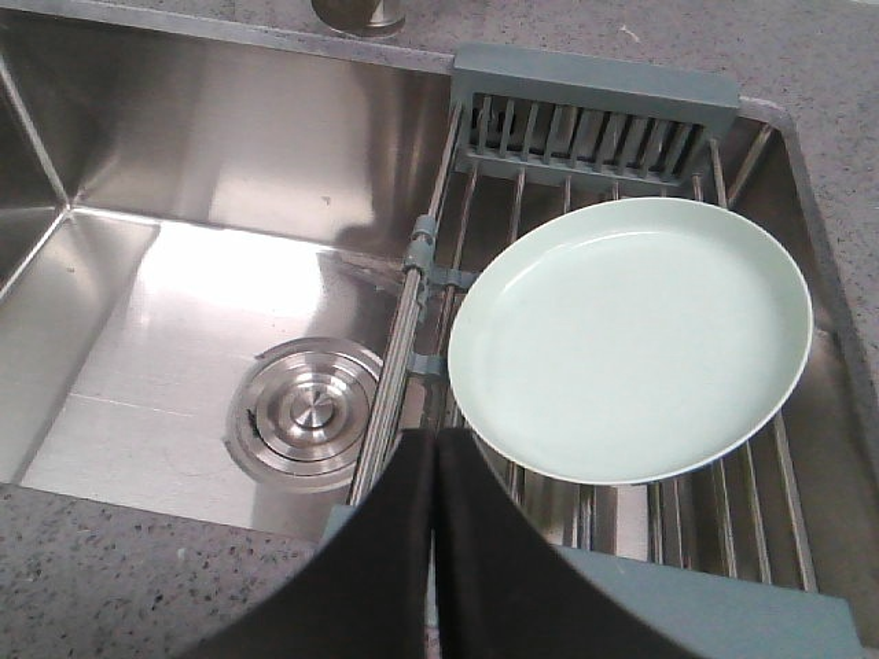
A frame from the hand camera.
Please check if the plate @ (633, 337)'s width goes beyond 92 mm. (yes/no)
yes

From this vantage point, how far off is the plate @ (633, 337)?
approximately 38 cm

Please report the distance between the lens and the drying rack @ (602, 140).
approximately 50 cm

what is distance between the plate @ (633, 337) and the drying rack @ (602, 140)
approximately 19 cm

